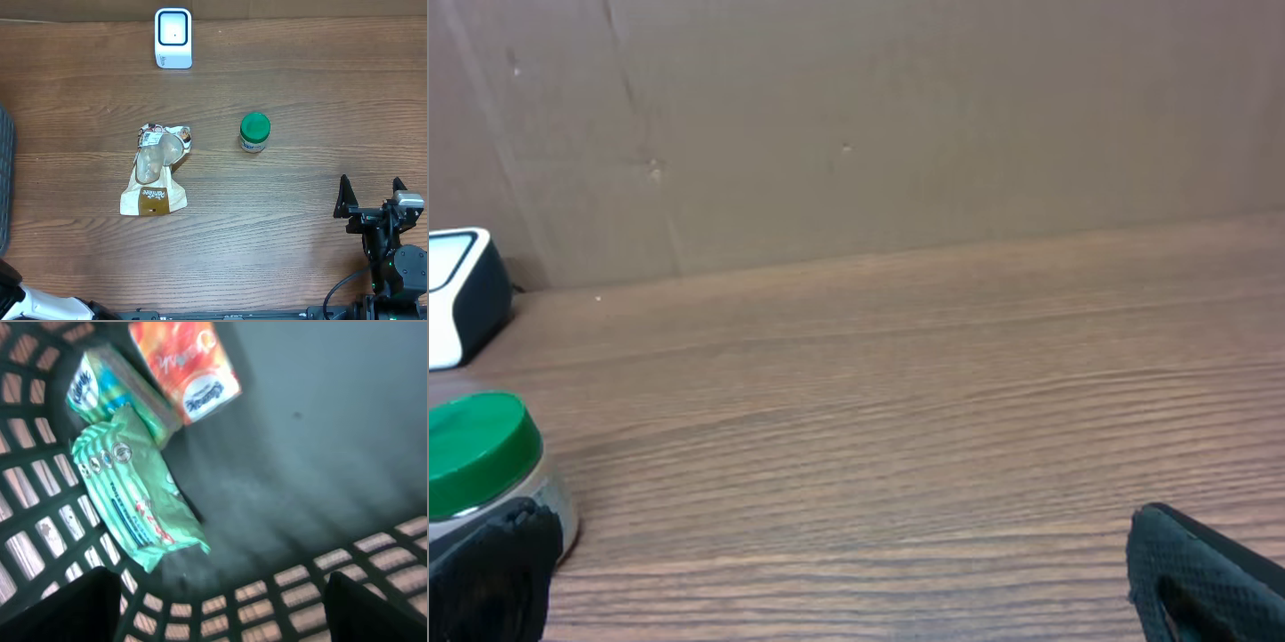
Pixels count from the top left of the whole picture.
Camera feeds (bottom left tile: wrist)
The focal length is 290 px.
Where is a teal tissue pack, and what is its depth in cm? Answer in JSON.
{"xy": [99, 388], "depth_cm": 19.4}
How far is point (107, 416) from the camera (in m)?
0.21
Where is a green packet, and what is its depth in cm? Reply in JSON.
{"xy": [134, 491], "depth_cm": 19.8}
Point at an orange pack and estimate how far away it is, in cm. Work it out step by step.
Location: (188, 366)
Edges: (154, 377), (220, 340)
Size in the image = √((220 - 154)² + (377 - 340)²) = 76 px
True size ≈ 5.2 cm
Depth = focal length × true size / size in the image = 290 × 5.2 / 76 = 19.8 cm
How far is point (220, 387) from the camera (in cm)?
20.3
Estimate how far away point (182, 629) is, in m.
0.23
